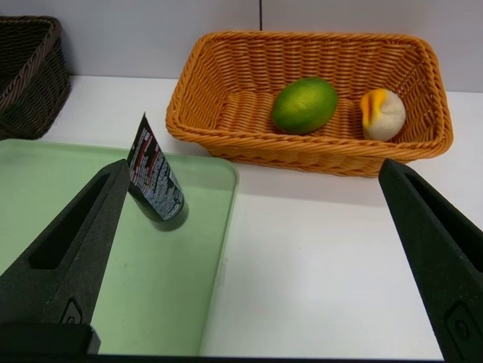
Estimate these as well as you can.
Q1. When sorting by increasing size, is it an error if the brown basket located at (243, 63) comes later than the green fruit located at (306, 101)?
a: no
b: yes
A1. a: no

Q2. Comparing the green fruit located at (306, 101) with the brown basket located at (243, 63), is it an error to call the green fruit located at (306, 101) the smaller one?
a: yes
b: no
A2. b: no

